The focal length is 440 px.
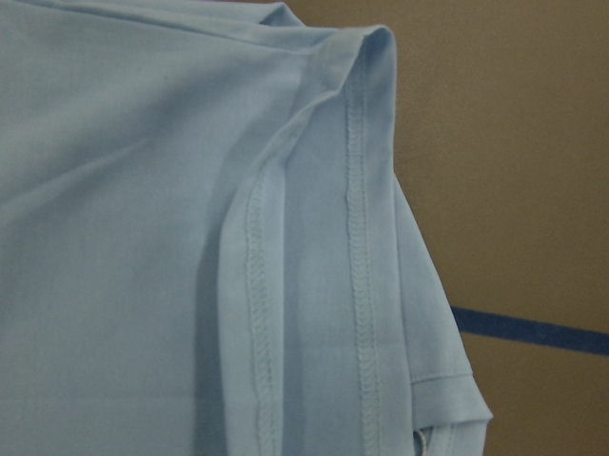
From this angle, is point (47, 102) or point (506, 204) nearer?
point (47, 102)

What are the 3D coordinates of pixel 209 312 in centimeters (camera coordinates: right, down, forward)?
(-3.6, 3.2, 16.3)

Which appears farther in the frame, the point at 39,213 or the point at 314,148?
the point at 314,148

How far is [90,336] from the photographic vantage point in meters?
0.153

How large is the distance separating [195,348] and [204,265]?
0.030 m

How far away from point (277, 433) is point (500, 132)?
16.8 centimetres

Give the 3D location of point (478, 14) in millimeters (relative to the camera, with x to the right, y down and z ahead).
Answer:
(89, -110, 226)

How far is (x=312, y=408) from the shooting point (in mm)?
161

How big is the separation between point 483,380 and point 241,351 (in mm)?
101

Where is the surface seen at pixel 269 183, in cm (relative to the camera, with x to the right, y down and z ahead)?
(-1.5, -1.7, 17.9)

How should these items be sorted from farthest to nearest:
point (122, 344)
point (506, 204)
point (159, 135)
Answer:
point (506, 204) > point (159, 135) > point (122, 344)

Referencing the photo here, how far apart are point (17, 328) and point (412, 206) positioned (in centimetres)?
15.7

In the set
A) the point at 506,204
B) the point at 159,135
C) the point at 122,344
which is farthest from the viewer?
the point at 506,204

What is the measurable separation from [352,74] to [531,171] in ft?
0.321

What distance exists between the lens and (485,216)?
20.0 cm

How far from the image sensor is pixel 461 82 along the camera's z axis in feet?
0.703

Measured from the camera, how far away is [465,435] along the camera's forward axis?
0.172m

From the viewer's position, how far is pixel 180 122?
0.177 metres

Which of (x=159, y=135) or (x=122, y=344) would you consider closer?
(x=122, y=344)

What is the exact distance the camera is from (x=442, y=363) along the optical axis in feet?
0.573

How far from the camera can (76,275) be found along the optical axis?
6.14 inches

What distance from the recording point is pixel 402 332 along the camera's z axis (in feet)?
0.578

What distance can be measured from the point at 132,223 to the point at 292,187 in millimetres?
64
